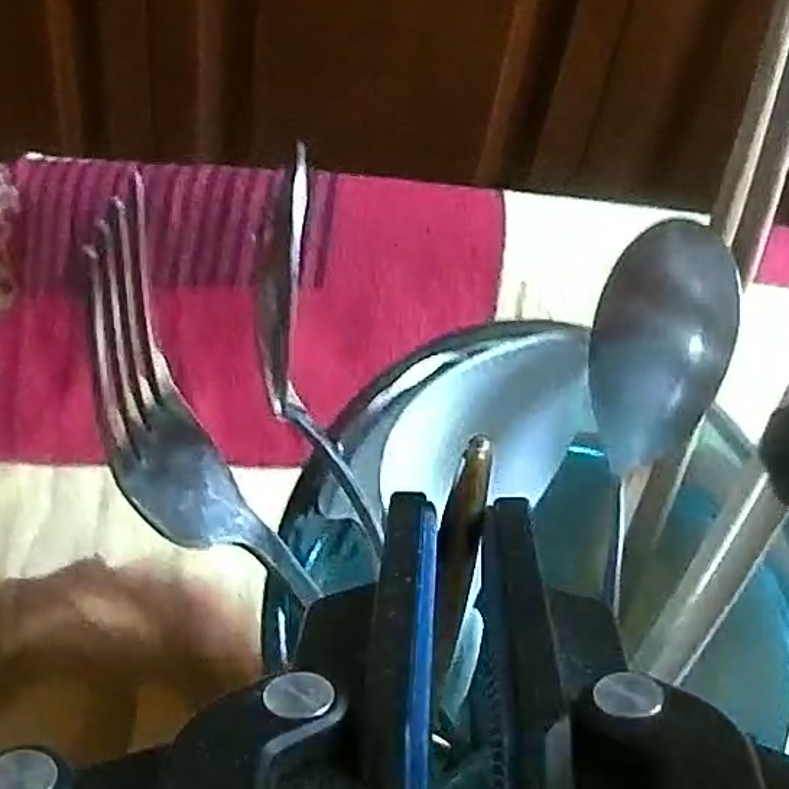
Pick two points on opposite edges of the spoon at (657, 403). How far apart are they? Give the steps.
Physical size ≈ 2.5 cm
Edges: (588, 380), (702, 418)
Size in the image = √((702 - 588)² + (418 - 380)²) = 120 px
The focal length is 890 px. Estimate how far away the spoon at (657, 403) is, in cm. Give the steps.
Depth = focal length · physical size / size in the image = 890 · 2.5 / 120 = 18.5 cm
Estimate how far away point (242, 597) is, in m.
0.286
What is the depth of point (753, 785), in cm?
6.5
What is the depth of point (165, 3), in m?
0.685
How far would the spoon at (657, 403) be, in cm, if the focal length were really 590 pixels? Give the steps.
Depth = focal length · physical size / size in the image = 590 · 2.5 / 120 = 12.3 cm
